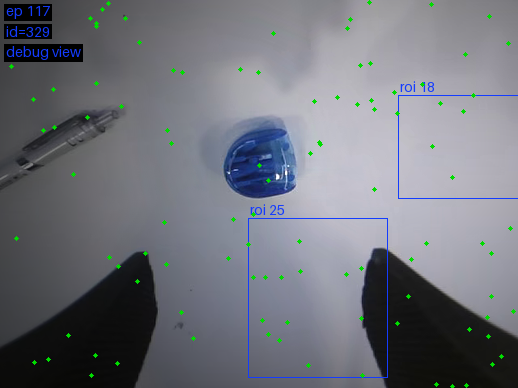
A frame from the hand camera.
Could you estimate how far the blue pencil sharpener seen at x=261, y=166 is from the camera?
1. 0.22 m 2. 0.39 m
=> 1.
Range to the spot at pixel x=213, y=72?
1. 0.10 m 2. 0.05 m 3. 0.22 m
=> 3.
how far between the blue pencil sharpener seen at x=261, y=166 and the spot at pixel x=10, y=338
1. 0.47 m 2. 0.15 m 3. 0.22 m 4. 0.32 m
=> 3.
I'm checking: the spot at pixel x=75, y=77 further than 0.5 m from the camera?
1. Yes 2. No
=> 2.
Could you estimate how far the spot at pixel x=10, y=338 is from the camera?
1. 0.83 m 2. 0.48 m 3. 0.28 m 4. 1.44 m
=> 3.
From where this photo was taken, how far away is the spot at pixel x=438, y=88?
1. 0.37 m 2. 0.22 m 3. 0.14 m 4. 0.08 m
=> 2.
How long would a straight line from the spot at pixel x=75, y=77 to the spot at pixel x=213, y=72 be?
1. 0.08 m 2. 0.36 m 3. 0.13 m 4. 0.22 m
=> 1.
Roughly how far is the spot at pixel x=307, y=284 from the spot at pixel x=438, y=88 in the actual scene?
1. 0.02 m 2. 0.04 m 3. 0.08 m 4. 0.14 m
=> 4.
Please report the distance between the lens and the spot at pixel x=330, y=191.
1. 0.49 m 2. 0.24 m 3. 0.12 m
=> 2.
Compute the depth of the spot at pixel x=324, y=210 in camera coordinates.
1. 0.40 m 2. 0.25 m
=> 2.
